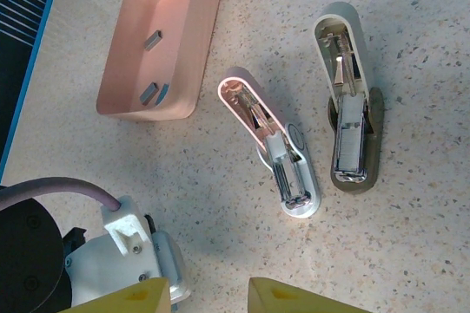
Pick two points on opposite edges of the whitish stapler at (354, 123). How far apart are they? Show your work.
Actual size ≈ 11.1 cm
Endpoints: (340, 1), (363, 192)
Size in pixels = √((363 - 340)² + (192 - 1)²) = 192 px
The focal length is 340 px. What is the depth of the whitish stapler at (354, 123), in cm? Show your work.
Depth = focal length · actual size / size in pixels = 340 · 11.1 / 192 = 19.7 cm
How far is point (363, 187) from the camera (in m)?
0.21
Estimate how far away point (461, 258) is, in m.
0.17
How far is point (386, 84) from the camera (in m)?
0.22
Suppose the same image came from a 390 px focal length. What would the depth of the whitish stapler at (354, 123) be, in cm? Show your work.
Depth = focal length · actual size / size in pixels = 390 · 11.1 / 192 = 22.5 cm
